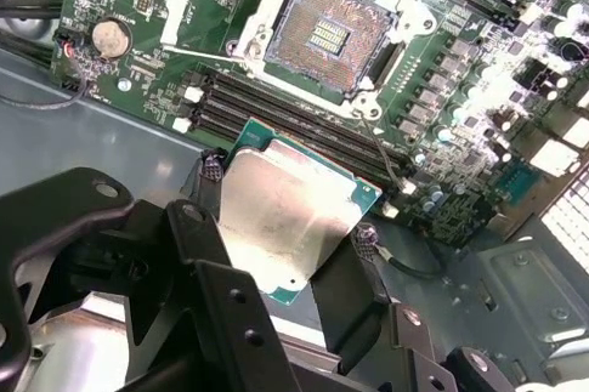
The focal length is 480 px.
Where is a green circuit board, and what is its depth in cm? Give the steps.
Location: (437, 141)
Opposite edges: (98, 100), (576, 100)
Apparent span = 576 - 98 = 478 px
Actual span ≈ 28.6 cm
Depth = focal length × actual span / apparent span = 480 × 28.6 / 478 = 28.7 cm
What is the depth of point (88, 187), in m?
0.10
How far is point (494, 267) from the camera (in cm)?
28.3
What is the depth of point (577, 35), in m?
0.27
